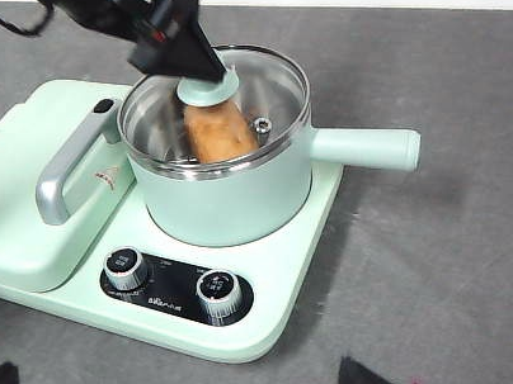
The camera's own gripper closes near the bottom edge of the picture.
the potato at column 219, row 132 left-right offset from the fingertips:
0.03 metres to the right
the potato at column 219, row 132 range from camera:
0.45 metres
